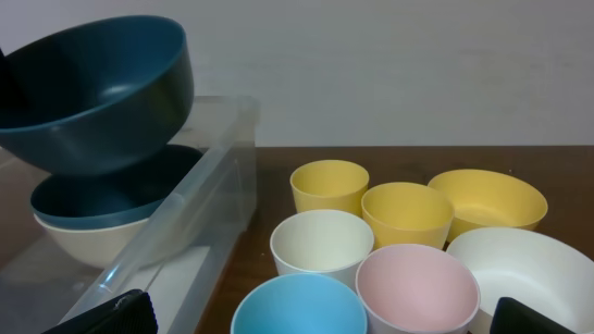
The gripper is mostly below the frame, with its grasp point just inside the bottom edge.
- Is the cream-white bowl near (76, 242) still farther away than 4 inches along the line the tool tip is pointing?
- yes
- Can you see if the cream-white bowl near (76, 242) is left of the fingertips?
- yes
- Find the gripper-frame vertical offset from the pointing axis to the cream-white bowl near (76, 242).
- down: 3.7 inches
